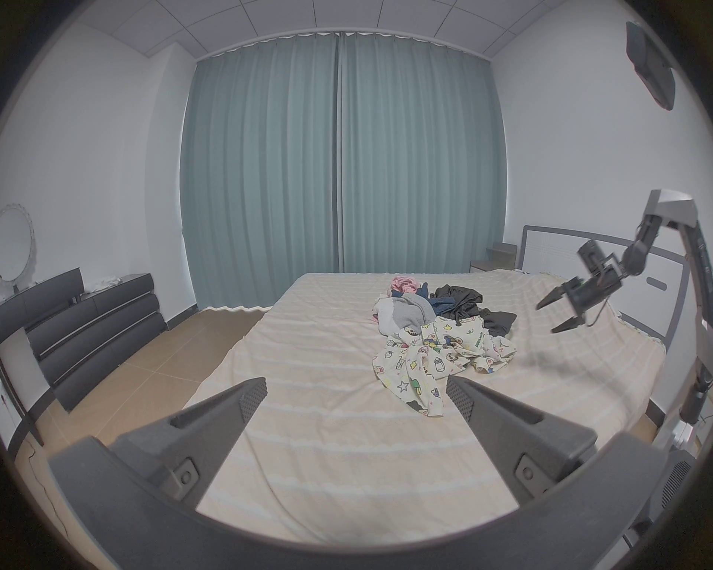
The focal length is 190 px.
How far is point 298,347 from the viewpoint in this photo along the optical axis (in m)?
0.579

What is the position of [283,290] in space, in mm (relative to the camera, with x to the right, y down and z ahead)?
(-703, 50, 1796)

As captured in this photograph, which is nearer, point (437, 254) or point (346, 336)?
point (346, 336)

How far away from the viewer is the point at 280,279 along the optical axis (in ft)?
5.781

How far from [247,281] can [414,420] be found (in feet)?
6.186

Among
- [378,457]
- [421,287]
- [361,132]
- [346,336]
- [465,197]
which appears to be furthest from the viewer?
[465,197]

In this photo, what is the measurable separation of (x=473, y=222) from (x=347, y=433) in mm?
2014

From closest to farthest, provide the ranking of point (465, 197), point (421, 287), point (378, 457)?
point (378, 457)
point (421, 287)
point (465, 197)

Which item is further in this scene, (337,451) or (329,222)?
(329,222)

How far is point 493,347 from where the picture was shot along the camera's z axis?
1.476 ft

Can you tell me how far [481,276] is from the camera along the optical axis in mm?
1350

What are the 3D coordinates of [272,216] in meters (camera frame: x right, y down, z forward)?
(-0.740, -0.610, 1.574)

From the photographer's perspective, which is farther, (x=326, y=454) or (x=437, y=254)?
(x=437, y=254)

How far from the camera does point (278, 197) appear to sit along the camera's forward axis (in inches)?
60.10

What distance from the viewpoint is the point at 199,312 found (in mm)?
1744

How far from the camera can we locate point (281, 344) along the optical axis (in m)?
0.585

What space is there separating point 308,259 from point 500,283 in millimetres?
1557

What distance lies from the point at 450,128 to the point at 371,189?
1.004m

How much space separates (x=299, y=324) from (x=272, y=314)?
0.177 m

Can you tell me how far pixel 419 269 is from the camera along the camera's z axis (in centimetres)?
177.7

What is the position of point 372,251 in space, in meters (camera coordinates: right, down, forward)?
(0.150, -0.301, 1.696)

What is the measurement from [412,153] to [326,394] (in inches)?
72.43

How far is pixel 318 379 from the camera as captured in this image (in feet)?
1.448
